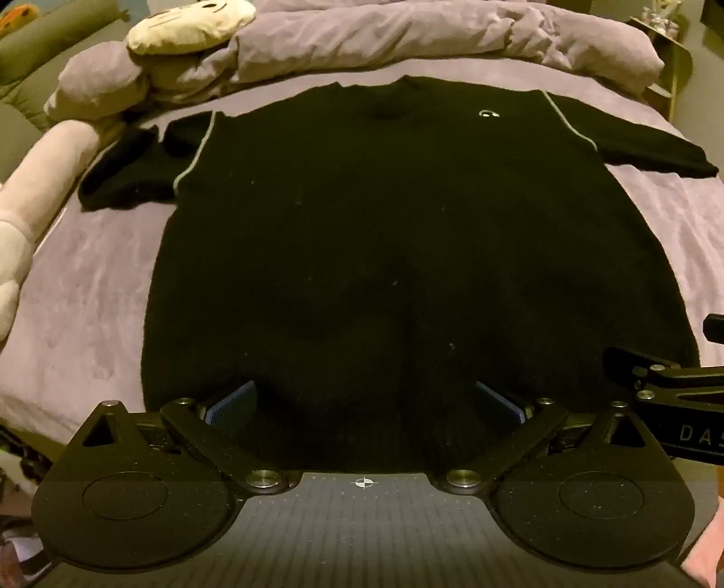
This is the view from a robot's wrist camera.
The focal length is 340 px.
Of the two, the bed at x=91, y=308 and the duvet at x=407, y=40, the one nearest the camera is the bed.
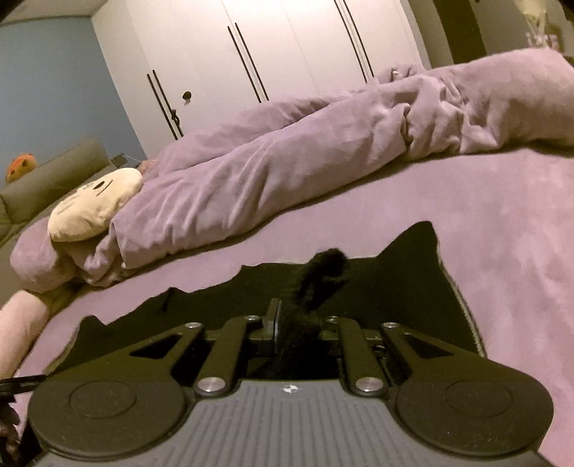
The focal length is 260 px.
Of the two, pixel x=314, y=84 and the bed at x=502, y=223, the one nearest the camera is the bed at x=502, y=223.
